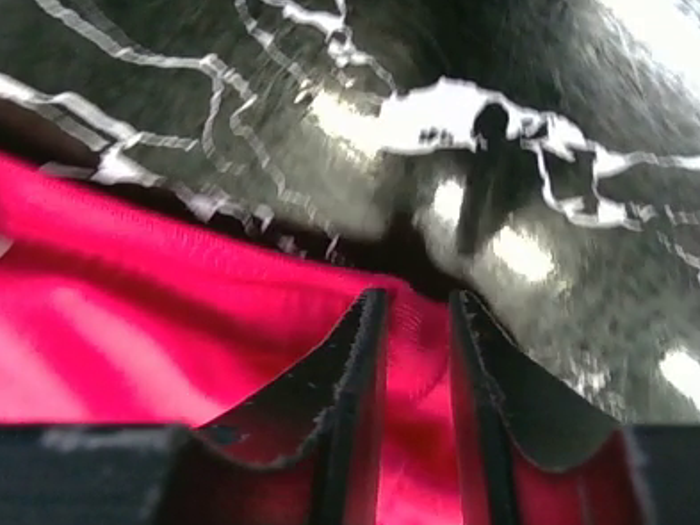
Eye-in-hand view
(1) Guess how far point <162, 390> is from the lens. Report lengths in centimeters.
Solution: 16.6 centimeters.
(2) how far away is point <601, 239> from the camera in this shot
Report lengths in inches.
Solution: 5.8 inches.
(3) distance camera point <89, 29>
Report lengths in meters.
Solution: 0.141 meters.
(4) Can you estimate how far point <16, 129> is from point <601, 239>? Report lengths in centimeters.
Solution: 13.0 centimeters.
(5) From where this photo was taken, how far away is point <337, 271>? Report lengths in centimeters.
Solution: 15.8 centimeters.
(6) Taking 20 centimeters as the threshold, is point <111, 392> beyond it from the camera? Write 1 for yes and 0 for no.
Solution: 0
